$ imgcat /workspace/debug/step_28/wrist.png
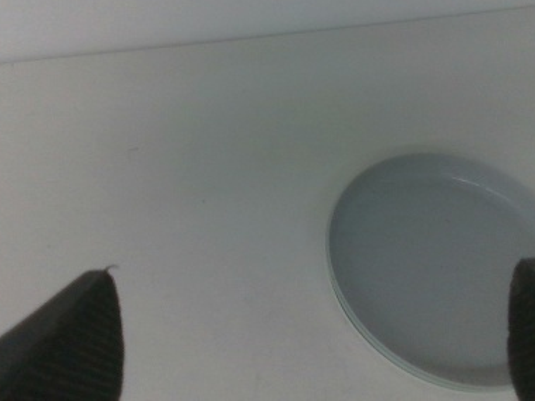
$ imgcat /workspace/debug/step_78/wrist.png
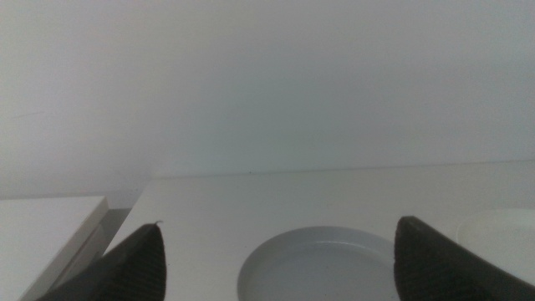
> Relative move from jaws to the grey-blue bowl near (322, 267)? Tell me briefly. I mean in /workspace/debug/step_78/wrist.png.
It's 0.057 m to the right, 0.199 m down and 0.247 m forward.
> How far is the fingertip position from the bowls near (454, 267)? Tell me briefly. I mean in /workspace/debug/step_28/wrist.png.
I estimate 0.385 m.
